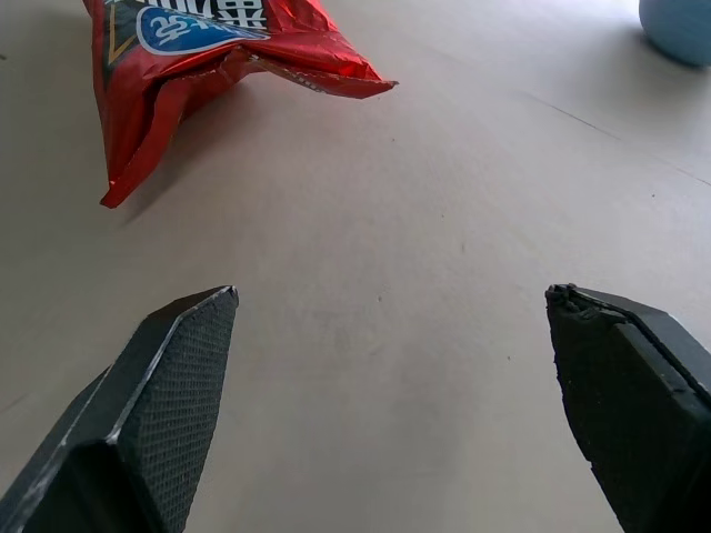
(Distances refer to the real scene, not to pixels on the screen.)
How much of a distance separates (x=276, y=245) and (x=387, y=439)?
0.08 meters

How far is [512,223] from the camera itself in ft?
0.63

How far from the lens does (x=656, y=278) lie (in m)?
0.19

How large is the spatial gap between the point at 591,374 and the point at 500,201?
0.426ft

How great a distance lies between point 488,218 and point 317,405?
0.367ft

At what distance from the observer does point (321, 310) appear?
15.3 centimetres

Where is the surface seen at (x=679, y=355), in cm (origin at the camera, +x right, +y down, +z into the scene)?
(4.9, 1.3, 6.4)

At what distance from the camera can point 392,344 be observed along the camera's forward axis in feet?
0.49

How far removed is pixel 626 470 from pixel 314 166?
15.4cm

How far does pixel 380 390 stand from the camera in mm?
138

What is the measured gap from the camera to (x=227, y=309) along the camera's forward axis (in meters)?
0.10

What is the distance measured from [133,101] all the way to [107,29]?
45 mm

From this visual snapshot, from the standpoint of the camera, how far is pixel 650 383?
64mm

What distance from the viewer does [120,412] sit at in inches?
2.27

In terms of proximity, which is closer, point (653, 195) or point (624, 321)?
point (624, 321)

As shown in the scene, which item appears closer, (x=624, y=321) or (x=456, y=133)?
(x=624, y=321)

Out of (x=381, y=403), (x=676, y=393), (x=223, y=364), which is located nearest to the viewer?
(x=676, y=393)

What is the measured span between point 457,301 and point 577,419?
3.10 inches

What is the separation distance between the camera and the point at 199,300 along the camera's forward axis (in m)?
0.08

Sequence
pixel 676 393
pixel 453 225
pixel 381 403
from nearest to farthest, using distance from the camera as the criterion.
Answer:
pixel 676 393, pixel 381 403, pixel 453 225

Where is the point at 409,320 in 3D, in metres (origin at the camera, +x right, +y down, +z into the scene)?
(0.021, 0.019, 0.155)

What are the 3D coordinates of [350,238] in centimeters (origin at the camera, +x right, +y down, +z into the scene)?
(0.0, -1.1, 17.3)

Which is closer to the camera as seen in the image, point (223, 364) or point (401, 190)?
point (223, 364)
